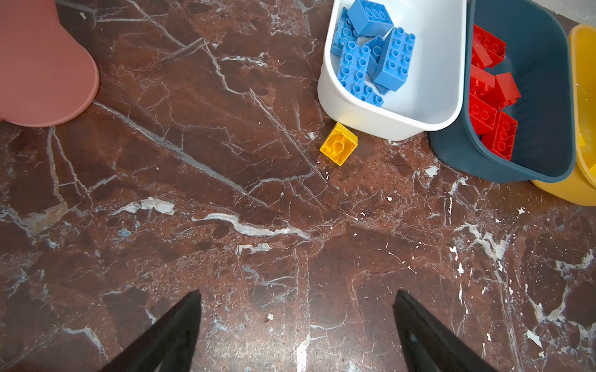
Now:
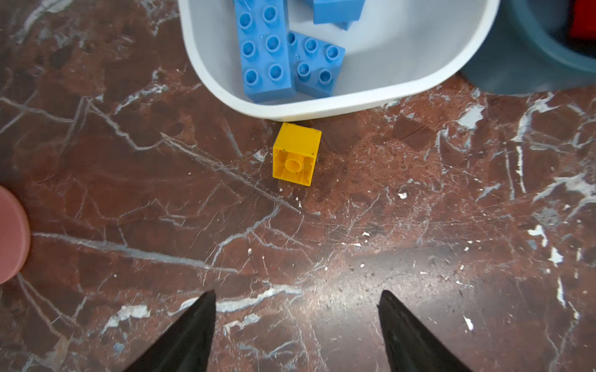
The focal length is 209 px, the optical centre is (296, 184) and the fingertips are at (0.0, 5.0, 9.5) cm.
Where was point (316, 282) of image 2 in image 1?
[322, 235]
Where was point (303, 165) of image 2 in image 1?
[343, 149]
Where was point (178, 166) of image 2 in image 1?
[253, 114]
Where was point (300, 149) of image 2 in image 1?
[350, 137]
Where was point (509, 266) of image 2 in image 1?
[437, 267]
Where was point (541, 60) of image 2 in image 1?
[475, 148]
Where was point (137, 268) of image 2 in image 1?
[182, 170]
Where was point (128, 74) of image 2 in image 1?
[243, 44]
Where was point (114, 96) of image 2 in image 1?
[226, 50]
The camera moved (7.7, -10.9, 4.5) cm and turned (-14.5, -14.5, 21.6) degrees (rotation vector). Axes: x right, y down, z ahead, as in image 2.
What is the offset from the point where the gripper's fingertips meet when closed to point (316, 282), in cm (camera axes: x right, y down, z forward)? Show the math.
Same point in image 1: (322, 235)
Lens distortion: small
With the camera's turn undone = (322, 235) rotated by (14.5, 14.5, -21.6) degrees = (385, 160)
Parallax in y = 160 - 282 = -122 px
Pixels from centre = 160 - 184 = -24 px
Depth = (focal length · move down - pixels from centre · move ahead) / parallax = (209 · (-10.9) - (-24) · 4.5) / (-122) = (-2278.1 - (-108)) / (-122) = -2170.1 / (-122) = 17.8 cm
Right of the camera ≈ 1.7 cm
Down from the camera ≈ 7.8 cm
From the fingertips = (right, down, depth) - fingertips = (1.7, 7.8, 17.8) - (0.0, 5.0, 9.5) = (1.7, 2.8, 8.3) cm
Would the fingertips close on that exact spot? no
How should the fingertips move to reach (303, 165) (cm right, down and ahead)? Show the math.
Same point in image 1: (343, 149)
Lens distortion: small
With the camera's turn undone = (343, 149) rotated by (14.5, 14.5, -21.6) degrees = (379, 56)
Parallax in y = 56 - 165 = -109 px
Pixels from centre = 56 - 184 = -128 px
Depth = (focal length · move down - pixels from centre · move ahead) / parallax = (209 · (-10.9) - (-128) · 4.5) / (-109) = (-2278.1 - (-576)) / (-109) = -1702.1 / (-109) = 15.6 cm
Right of the camera = (x - centre x) · depth / focal length = (303 - 296) · 15.6 / 209 = 0.5 cm
Down from the camera = (y - centre y) · depth / focal length = (165 - 184) · 15.6 / 209 = -1.4 cm
From the fingertips = (right, down, depth) - fingertips = (0.5, -1.4, 15.6) - (0.0, 5.0, 9.5) = (0.5, -6.4, 6.1) cm
Would the fingertips close on that exact spot? no
